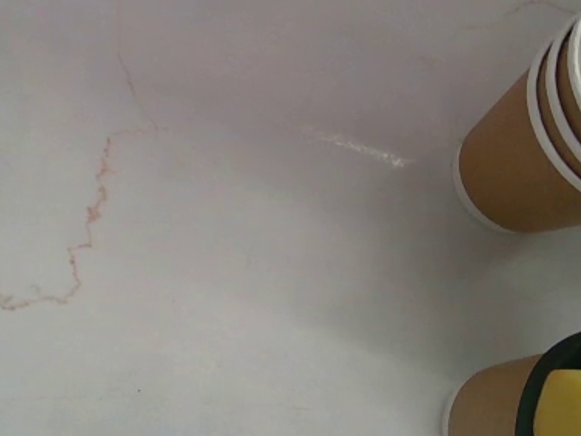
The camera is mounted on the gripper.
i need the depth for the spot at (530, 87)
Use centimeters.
about 25.5 cm
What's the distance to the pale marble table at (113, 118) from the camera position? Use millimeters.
about 305 mm
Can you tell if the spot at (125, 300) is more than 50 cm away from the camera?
no
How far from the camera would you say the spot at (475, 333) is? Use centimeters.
about 32.2 cm
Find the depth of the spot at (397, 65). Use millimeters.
about 351 mm
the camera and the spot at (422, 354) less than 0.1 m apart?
no
